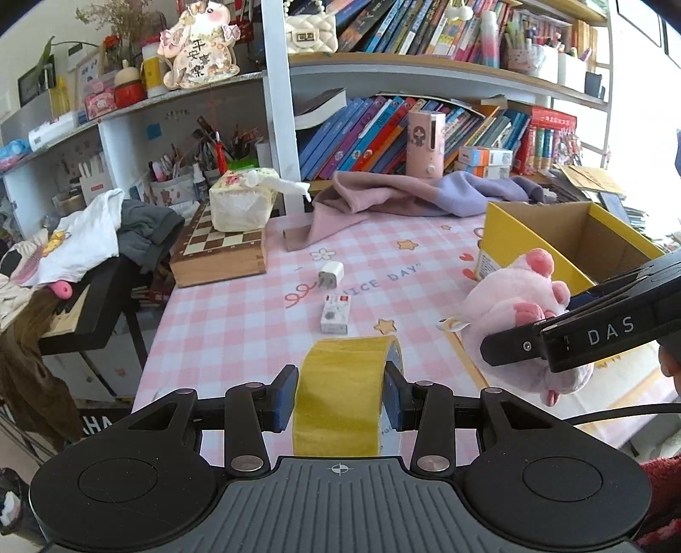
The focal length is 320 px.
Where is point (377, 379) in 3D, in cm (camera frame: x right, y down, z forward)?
(1.5, 3.5, 12.5)

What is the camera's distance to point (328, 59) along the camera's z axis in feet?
1.615

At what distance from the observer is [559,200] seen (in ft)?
2.326

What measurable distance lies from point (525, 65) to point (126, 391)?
1623mm

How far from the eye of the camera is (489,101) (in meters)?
0.696

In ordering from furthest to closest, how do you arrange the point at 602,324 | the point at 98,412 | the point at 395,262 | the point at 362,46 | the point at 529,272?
the point at 98,412, the point at 362,46, the point at 395,262, the point at 529,272, the point at 602,324

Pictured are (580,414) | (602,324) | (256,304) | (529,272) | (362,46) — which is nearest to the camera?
(602,324)

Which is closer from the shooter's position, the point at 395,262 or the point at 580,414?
the point at 580,414

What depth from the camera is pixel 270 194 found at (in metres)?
0.458

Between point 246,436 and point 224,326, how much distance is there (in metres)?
0.337

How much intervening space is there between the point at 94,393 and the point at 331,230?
110.7 centimetres

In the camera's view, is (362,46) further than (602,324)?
Yes

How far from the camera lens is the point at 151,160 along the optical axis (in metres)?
0.743

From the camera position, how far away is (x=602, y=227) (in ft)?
1.267

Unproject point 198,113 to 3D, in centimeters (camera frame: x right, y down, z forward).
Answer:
(-39.9, -50.1, 71.6)

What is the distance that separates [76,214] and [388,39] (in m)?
0.764

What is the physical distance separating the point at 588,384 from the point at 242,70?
777 millimetres

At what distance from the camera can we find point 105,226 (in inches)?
17.91

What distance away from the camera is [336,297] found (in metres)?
0.394

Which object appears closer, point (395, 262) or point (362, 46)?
point (395, 262)

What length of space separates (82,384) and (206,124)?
3.321 ft

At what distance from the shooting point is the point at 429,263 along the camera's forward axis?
0.476 meters

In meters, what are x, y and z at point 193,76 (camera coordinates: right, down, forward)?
(-0.271, -0.396, 0.433)
